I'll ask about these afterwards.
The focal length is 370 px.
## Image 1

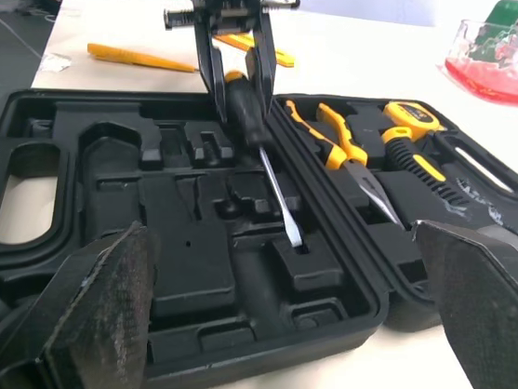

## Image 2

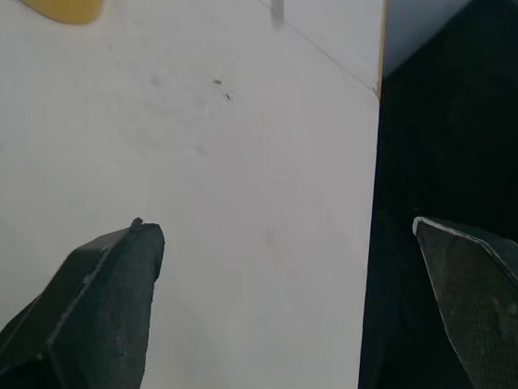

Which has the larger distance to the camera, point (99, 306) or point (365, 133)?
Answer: Point (365, 133)
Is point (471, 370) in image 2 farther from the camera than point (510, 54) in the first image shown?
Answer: No
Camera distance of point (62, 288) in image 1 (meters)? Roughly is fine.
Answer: Approximately 0.06 m
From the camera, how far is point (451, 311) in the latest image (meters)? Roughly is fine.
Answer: Approximately 0.08 m
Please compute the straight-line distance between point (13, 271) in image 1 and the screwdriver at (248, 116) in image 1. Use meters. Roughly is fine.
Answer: Approximately 0.17 m
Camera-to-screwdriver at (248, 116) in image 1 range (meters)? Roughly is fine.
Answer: Approximately 0.27 m
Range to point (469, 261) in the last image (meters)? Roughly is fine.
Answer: Approximately 0.08 m
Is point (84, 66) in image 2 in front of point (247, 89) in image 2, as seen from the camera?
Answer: Yes
